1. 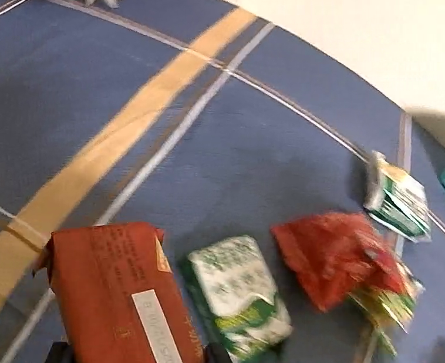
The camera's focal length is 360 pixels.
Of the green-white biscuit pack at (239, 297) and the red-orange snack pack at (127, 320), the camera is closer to the red-orange snack pack.
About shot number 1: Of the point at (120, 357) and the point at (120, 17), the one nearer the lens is the point at (120, 357).
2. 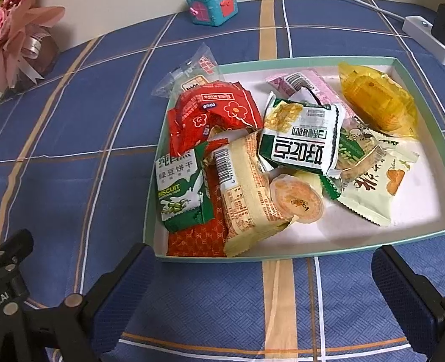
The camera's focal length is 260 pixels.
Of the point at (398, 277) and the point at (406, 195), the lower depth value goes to the point at (398, 277).
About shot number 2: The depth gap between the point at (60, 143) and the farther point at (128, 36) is 13 centimeters.
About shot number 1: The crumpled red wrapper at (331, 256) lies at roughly 21 centimeters from the camera.
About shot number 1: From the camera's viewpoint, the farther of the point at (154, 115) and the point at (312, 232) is the point at (154, 115).
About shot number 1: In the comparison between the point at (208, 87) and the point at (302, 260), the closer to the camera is the point at (302, 260).
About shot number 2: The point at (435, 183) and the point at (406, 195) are 4 centimeters apart.
